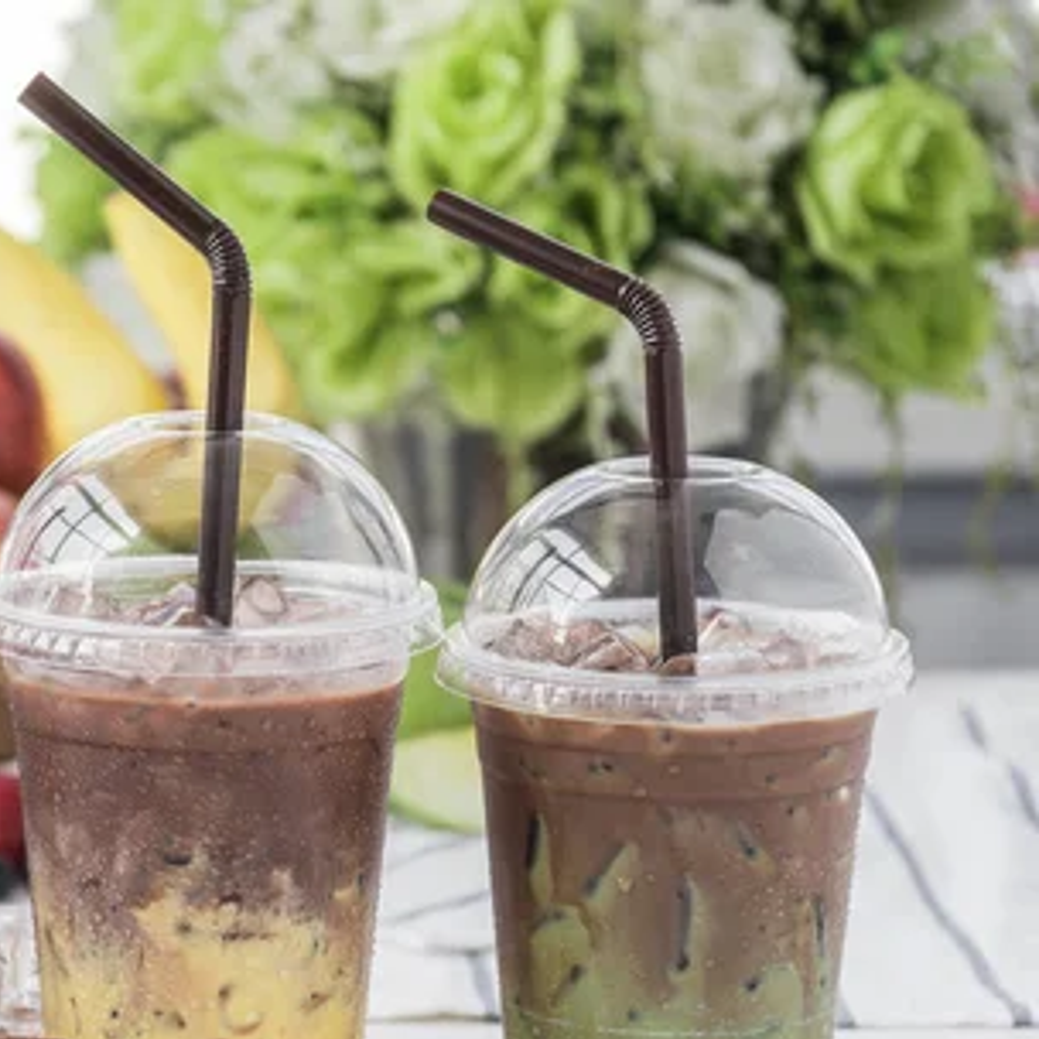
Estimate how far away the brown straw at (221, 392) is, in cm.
111.8
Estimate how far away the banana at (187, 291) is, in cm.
162.1
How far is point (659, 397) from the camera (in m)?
1.10
